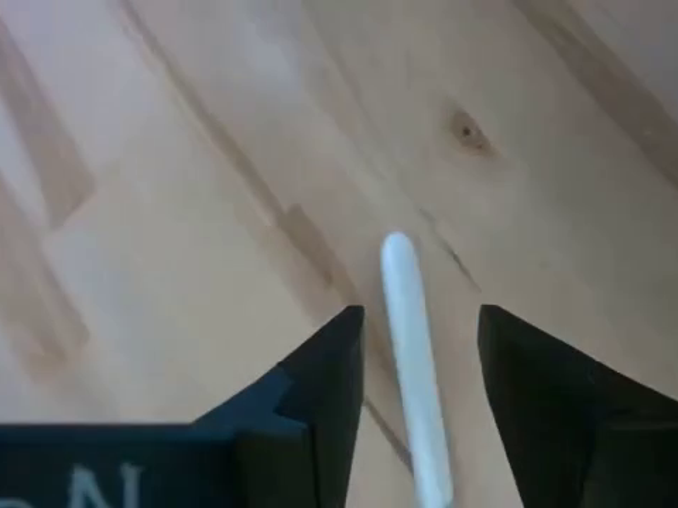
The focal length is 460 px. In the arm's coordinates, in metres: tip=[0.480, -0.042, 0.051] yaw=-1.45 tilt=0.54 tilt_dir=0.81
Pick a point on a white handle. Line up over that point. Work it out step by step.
White handle: pixel (408, 325)
Going straight down, the gripper lands at: (473, 314)
Offset right in the picture: about -0.021 m
Offset up in the picture: about -0.004 m
Picture right, in the arm's axes = (cos(yaw), sin(yaw)) = (cos(-1.45), sin(-1.45)) = (0.121, -0.993)
Picture up, in the arm's axes = (-sin(yaw), cos(yaw)) = (0.993, 0.121)
Move = offset right * picture right + offset up * picture up = -0.021 * (0.121, -0.993) + (-0.004) * (0.993, 0.121) = (-0.007, 0.020) m
Goal = tip + move = (0.480, -0.042) + (-0.007, 0.020) = (0.473, -0.022) m
Length of the move = sqrt((-0.007)^2 + 0.020^2) = 0.021 m
Lined up before the move (within 0.02 m)? 0.021 >= 0.02, so no
